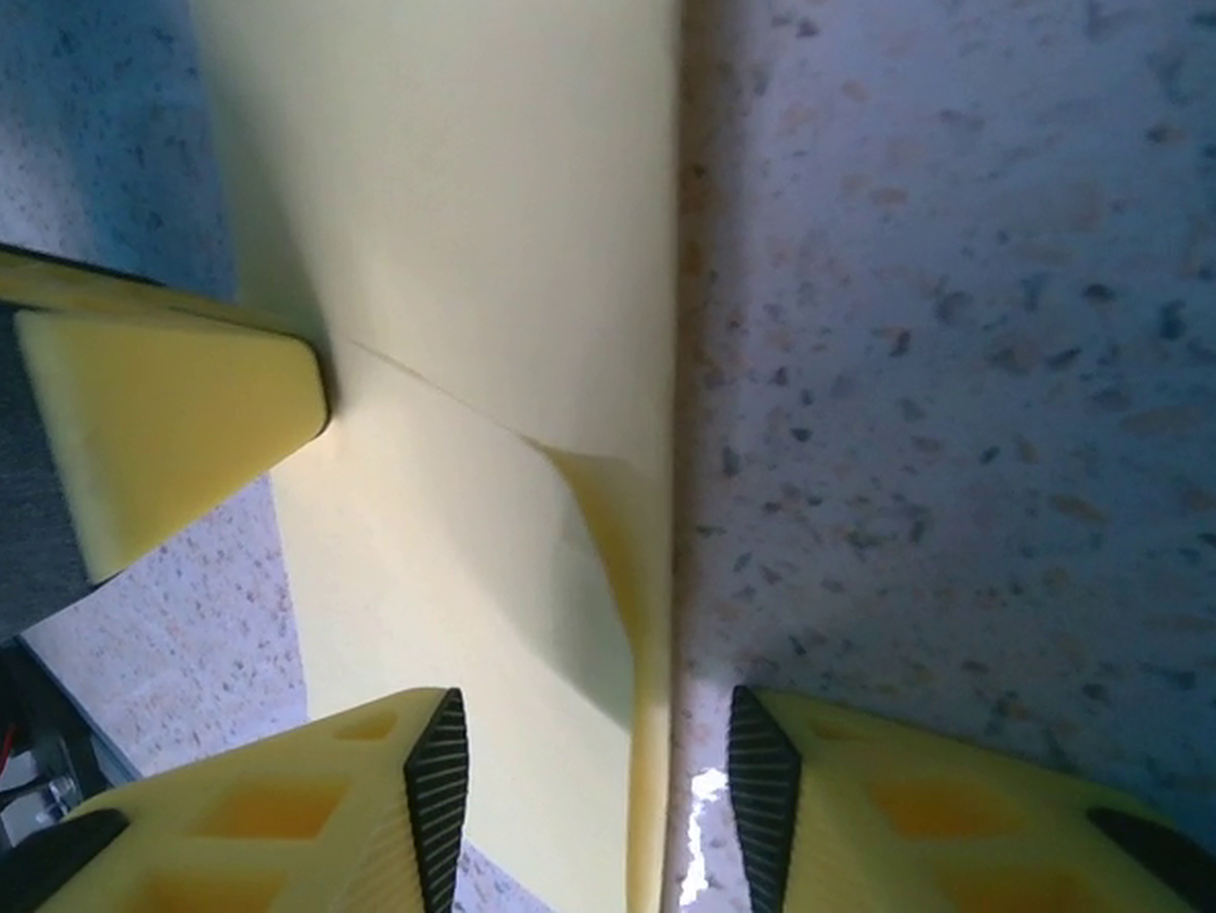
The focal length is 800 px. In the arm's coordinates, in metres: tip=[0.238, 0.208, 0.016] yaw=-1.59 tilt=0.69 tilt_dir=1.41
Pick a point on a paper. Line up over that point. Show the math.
Paper: at (447, 105)
Where the gripper would land: (651, 683)
Gap right in the picture ≈ -0.029 m
Gap up in the picture ≈ 0.067 m
Picture right, in the arm's axes = (cos(yaw), sin(yaw)) = (cos(-1.59), sin(-1.59)) = (-0.019, -1.000)
Picture up, in the arm's axes = (-sin(yaw), cos(yaw)) = (1.000, -0.019)
Move = gap right × picture right + gap up × picture up = -0.029 × (-0.019, -1.000) + 0.067 × (1.000, -0.019) = (0.068, 0.028) m
New position = tip + move = (0.238, 0.208) + (0.068, 0.028) = (0.306, 0.236) m
Distance to move = √(0.068² + 0.028²) = 0.074 m
Lined up before the move (within 0.02 m)? 0.074 ≥ 0.02, so no
